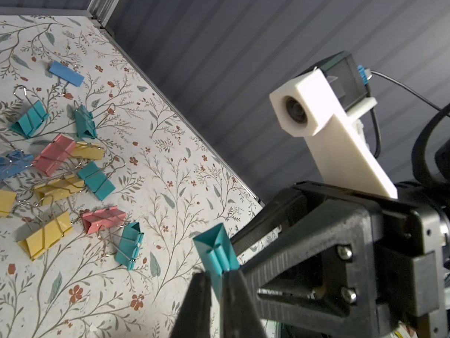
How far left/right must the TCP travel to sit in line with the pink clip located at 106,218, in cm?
Left: 14.4 centimeters.
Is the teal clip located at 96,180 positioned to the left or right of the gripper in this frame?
Left.
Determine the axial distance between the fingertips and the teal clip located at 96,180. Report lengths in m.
0.233 meters.
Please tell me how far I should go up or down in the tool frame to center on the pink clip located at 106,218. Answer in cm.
Down: 15.1 centimeters.
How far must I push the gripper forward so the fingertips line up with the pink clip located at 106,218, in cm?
19.4 centimeters.
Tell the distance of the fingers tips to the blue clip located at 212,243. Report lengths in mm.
37 millimeters.
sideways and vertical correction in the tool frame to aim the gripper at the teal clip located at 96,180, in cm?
Left: 16.7 centimeters, down: 11.9 centimeters.
